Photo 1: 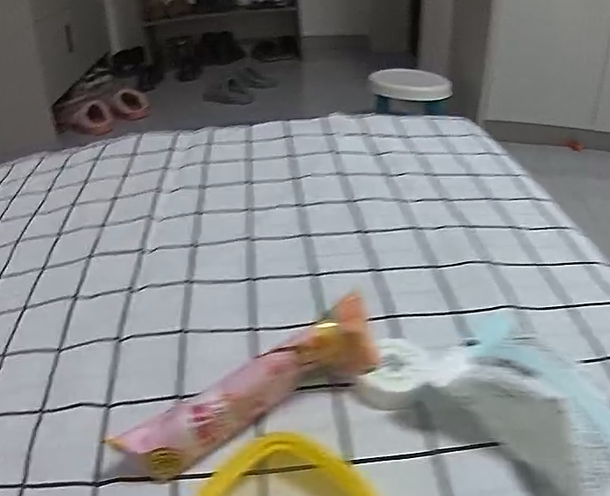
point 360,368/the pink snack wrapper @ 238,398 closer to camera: the pink snack wrapper @ 238,398
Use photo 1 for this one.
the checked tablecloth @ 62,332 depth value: 30 cm
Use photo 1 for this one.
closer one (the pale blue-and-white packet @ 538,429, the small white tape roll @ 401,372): the pale blue-and-white packet
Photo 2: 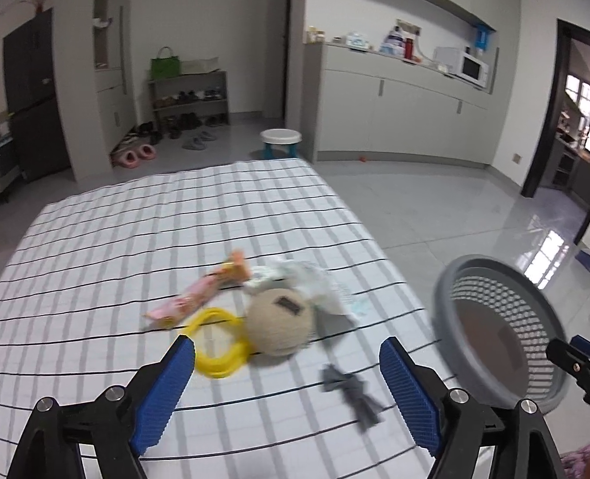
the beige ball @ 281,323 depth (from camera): 23 cm
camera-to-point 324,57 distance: 135 cm
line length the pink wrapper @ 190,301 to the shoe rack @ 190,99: 278 cm
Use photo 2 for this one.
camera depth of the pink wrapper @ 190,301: 26 cm
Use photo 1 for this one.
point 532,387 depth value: 21 cm
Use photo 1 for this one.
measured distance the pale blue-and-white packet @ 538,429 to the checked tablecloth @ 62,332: 27 cm
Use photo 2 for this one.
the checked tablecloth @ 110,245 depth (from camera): 37 cm
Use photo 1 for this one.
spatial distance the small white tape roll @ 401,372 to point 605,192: 152 cm
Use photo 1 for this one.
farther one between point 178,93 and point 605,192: point 178,93
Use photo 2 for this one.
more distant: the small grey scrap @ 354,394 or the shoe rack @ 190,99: the shoe rack
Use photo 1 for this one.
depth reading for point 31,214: 44 cm
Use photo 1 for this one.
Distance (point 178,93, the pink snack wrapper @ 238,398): 233 cm
